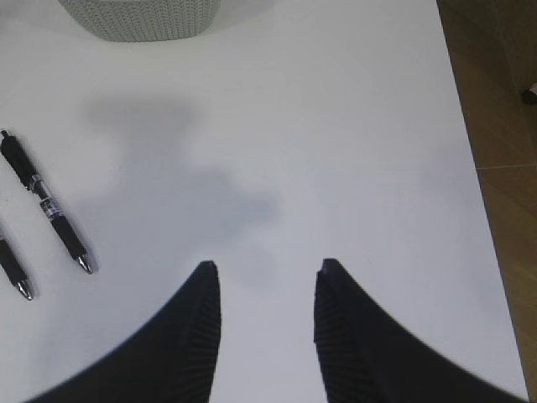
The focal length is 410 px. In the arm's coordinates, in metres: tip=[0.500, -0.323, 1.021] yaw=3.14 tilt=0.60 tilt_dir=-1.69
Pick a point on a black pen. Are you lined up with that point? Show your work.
Black pen: at (12, 150)
Going straight down, the gripper lands at: (239, 260)
Offset right in the image ≈ -0.192 m
Offset up in the image ≈ 0.095 m
Image right, in the arm's axes = (cos(yaw), sin(yaw)) = (cos(3.14), sin(3.14)) = (-1.000, 0.002)
Image up, in the arm's axes = (-sin(yaw), cos(yaw)) = (-0.002, -1.000)
Move = offset right × image right + offset up × image up = -0.192 × (-1.000, 0.002) + 0.095 × (-0.002, -1.000) = (0.192, -0.095) m
Goal = tip + move = (0.500, -0.323) + (0.192, -0.095) = (0.692, -0.418) m
Distance to move = √(0.192² + (-0.095)²) = 0.214 m
Lined up (within 0.02 m)? 0.214 ≥ 0.02, so no
